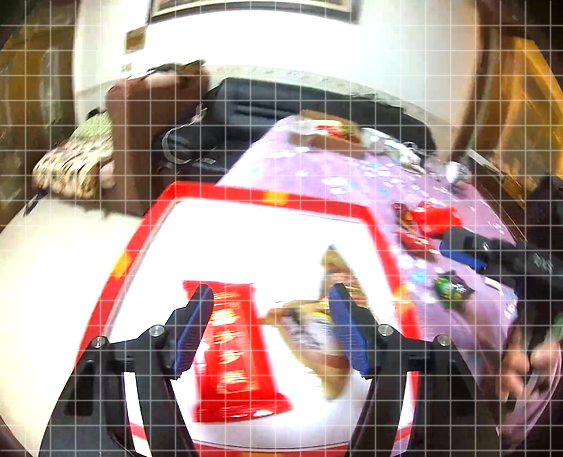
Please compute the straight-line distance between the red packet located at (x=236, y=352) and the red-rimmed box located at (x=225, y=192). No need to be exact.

19 cm

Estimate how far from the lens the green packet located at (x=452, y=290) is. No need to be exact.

20 cm

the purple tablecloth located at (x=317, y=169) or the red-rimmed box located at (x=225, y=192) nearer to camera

the red-rimmed box

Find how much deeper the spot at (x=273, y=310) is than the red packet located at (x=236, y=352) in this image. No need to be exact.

3 cm

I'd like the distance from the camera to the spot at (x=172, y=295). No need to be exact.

17 cm

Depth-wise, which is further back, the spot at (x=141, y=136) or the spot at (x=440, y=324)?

the spot at (x=141, y=136)

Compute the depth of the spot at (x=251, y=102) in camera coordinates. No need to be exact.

140 cm

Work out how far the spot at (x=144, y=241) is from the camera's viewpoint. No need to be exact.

19 cm

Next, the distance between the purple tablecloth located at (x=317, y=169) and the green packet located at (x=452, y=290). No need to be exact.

33 cm

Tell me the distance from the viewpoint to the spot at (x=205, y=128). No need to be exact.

128 cm

